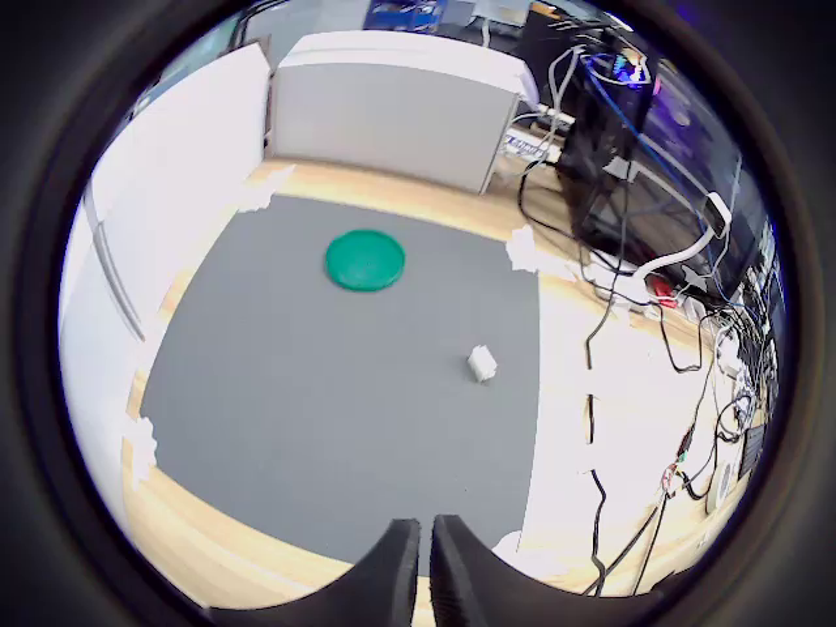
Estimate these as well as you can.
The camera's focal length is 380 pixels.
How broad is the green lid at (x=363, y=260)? 8.3cm
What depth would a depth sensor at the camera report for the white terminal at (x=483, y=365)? 32.4cm
